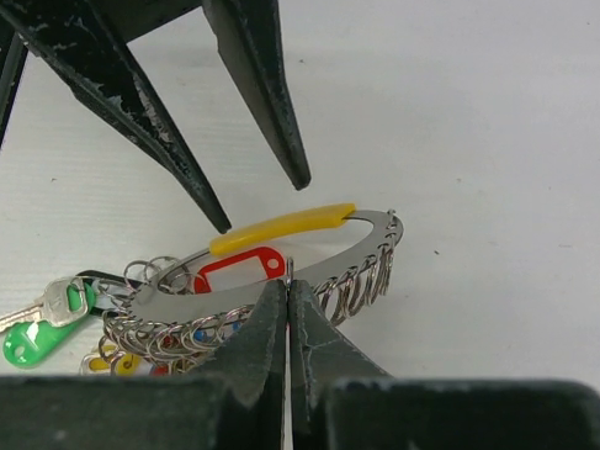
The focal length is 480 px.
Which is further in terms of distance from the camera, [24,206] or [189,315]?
[24,206]

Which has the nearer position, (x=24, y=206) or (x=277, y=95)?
(x=277, y=95)

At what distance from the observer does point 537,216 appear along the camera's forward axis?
0.285 meters

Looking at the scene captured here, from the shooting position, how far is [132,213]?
26.0 cm

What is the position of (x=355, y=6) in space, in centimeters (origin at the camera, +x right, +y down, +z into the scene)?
(4.0, -15.7, 34.8)

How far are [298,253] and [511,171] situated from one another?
14.5 centimetres

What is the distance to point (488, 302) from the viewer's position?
0.846 feet

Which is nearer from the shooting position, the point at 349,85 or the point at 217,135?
the point at 217,135

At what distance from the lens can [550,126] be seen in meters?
0.317

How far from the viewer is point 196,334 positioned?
0.173 metres

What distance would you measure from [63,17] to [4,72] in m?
0.224

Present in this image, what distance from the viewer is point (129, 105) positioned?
0.128 m

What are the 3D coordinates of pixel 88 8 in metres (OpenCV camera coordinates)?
(-0.050, -0.051, 0.113)

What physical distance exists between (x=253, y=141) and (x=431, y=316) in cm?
14.3

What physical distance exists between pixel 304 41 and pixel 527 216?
0.183 m

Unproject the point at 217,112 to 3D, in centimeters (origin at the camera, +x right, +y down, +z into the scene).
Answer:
(-5.1, -6.8, 29.5)

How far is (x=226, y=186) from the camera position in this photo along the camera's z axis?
273mm

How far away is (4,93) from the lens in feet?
0.936

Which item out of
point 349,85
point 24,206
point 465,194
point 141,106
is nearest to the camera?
point 141,106

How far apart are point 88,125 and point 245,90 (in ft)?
0.519

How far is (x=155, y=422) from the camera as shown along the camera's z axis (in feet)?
0.103

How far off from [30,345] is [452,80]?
0.295 m

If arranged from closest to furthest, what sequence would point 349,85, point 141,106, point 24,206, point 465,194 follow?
1. point 141,106
2. point 24,206
3. point 465,194
4. point 349,85
